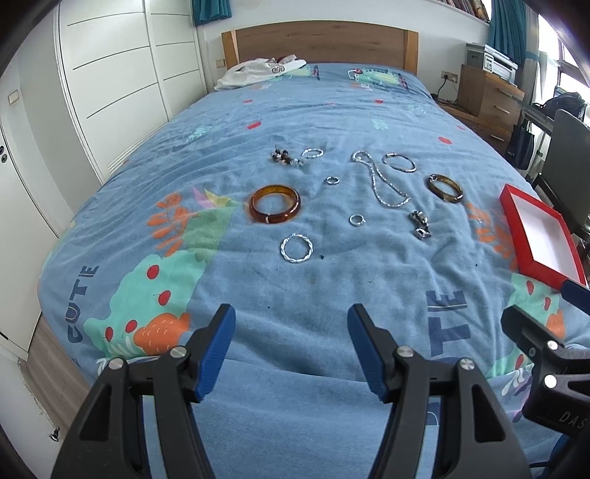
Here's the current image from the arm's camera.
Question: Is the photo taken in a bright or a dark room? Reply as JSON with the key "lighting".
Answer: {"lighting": "bright"}

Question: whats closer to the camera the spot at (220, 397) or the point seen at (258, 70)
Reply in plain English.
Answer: In the depth comparison of the spot at (220, 397) and the point seen at (258, 70), the closer one is the spot at (220, 397).

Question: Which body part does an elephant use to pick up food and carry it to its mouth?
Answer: An elephant uses its trunk to pick up food.

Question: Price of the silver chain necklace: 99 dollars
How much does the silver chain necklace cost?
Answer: 99 dollars

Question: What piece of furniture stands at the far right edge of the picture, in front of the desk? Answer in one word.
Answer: Chair

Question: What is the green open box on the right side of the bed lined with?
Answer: The box is red, with a white inside.

